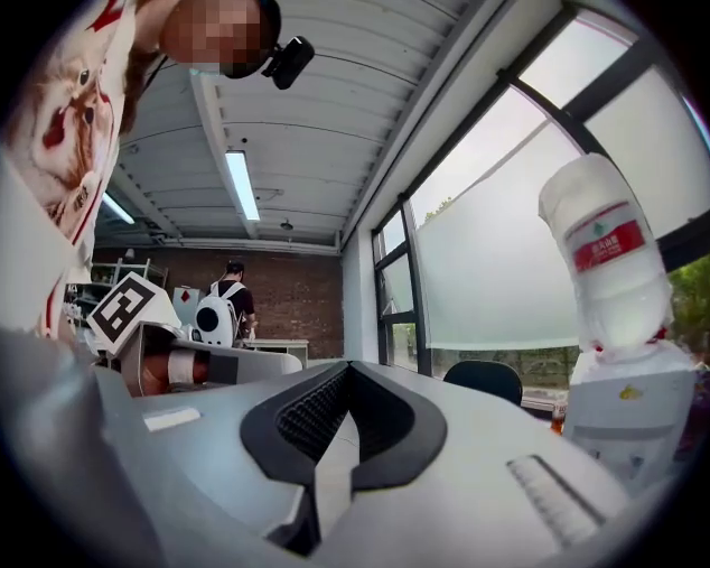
Please tell me the depth of pixel <388, 343> as seen from the camera. In feet, please. No need to be exact. Reply in plain English.
Relative to the camera, pixel <388, 343> sits at a depth of 8 ft.
Please tell me the depth of pixel <300, 183> as seen from the camera. In feet, please. No need to be exact. Reply in plain English.
Relative to the camera, pixel <300, 183> sits at a depth of 7 ft.
Please tell me the depth of pixel <349, 242> as seen from the camera. In feet, please. No need to be exact. Reply in plain English.
Relative to the camera, pixel <349, 242> sits at a depth of 10 ft.
